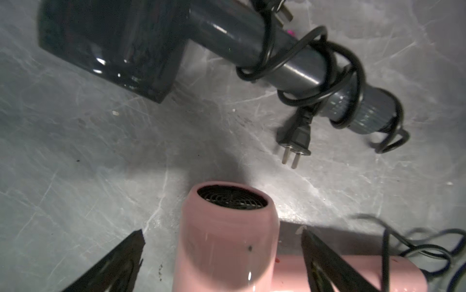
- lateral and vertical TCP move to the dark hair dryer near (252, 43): right: 1.8 centimetres and up: 9.7 centimetres
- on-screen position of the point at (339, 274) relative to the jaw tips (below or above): below
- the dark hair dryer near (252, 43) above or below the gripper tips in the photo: above
